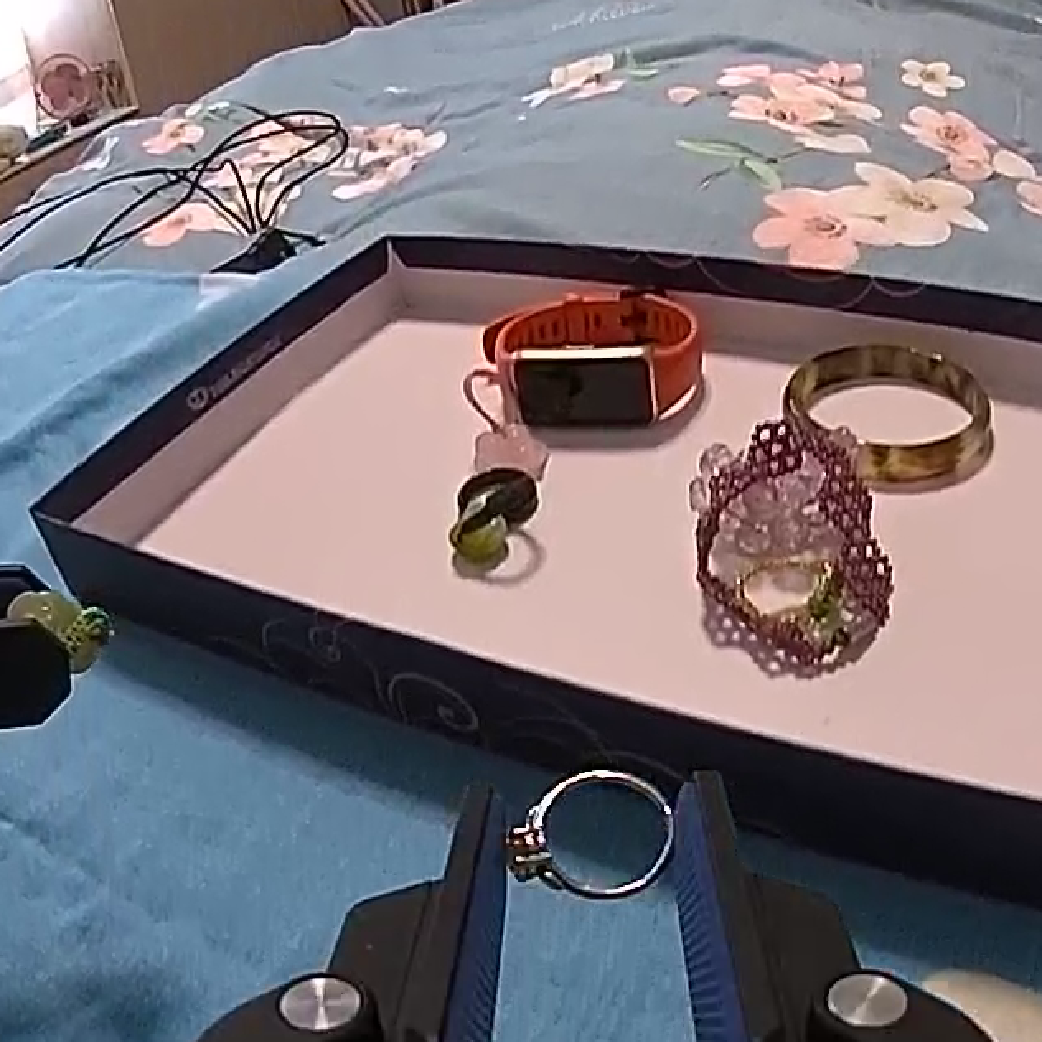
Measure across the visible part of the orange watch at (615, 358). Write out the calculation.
Physical size: about 6.5 cm
Endpoints: (487, 358), (701, 358)
Apparent size = 701 - 487 = 214 px
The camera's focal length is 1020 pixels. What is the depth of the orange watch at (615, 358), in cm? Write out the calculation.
Depth = focal length * physical size / apparent size = 1020 * 6.5 / 214 = 31.0 cm
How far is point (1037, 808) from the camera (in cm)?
15.1
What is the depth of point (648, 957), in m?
0.174
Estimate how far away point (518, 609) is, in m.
0.249
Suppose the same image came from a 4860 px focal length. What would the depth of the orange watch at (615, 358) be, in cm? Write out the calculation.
Depth = focal length * physical size / apparent size = 4860 * 6.5 / 214 = 147.6 cm
